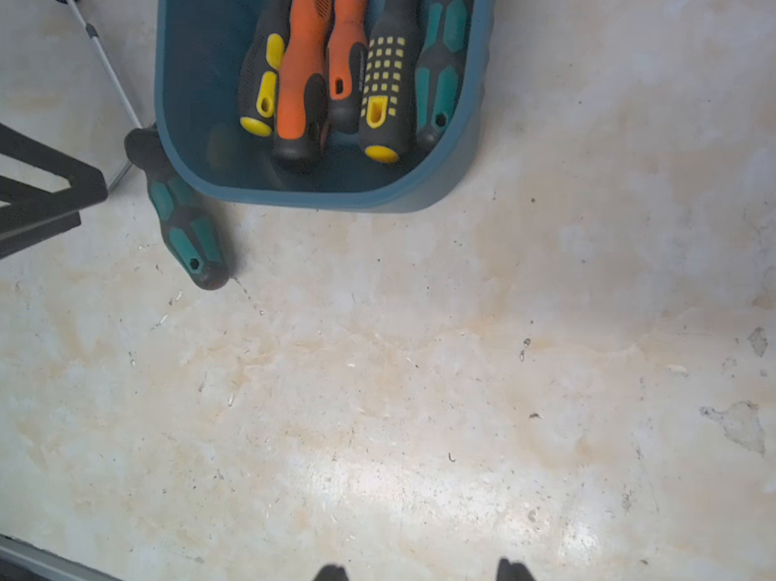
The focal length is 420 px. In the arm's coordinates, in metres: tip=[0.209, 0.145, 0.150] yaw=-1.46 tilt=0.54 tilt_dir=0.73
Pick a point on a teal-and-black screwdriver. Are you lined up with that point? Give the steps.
Teal-and-black screwdriver: at (450, 41)
Where the gripper would land: (511, 422)
Gap right in the image: about -0.026 m
Gap up in the image: about 0.174 m
Image right, in the arm's axes = (cos(yaw), sin(yaw)) = (cos(-1.46), sin(-1.46)) = (0.111, -0.994)
Image up, in the arm's axes = (-sin(yaw), cos(yaw)) = (0.994, 0.111)
Move = gap right * image right + gap up * image up = -0.026 * (0.111, -0.994) + 0.174 * (0.994, 0.111) = (0.170, 0.045) m
Goal = tip + move = (0.209, 0.145) + (0.170, 0.045) = (0.379, 0.190) m
Length of the move = sqrt(0.170^2 + 0.045^2) = 0.176 m
Lined up (within 0.02 m)? 0.176 >= 0.02, so no
